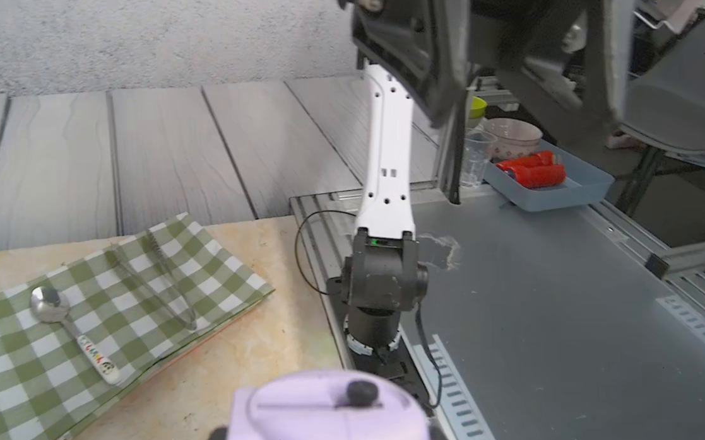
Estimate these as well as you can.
[INFO] foreground pick, point x=216, y=144 vs the spoon seen at x=76, y=335: spoon seen at x=76, y=335
[INFO] foreground pick, the checked cloth seen at x=7, y=387 vs point x=701, y=303: checked cloth seen at x=7, y=387
[INFO] foreground pick, point x=190, y=40 vs point x=543, y=161: point x=190, y=40
[INFO] camera-to-point x=254, y=232 distance (meters): 0.663
[INFO] straight-line distance the checked cloth seen at x=7, y=387 to the spoon seen at x=76, y=335 (meters): 0.076
[INFO] depth to point x=293, y=263 (meters): 0.620
[INFO] viewer distance to point x=214, y=249 (meters): 0.596
